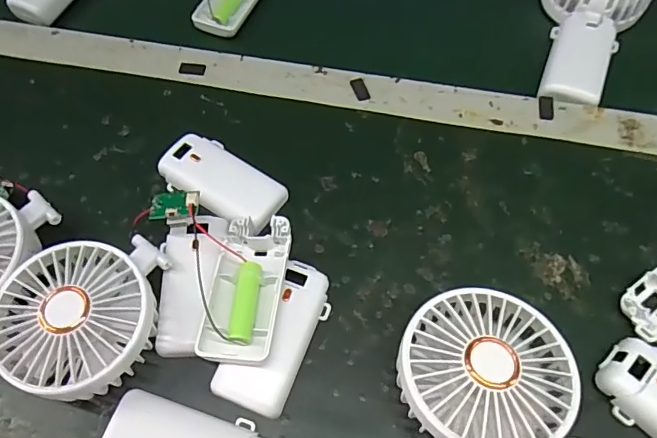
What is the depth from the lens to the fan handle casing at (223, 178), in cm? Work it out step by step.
Edges: (169, 147), (272, 217)
Physical size parallel to the image plane ≈ 8.8 cm
Size in the image = sqrt((272 - 169)^2 + (217 - 147)^2) = 125 px
Focal length ≈ 500 px
Distance = focal length * physical size / size in the image = 500 * 8.8 / 125 = 35.2 cm
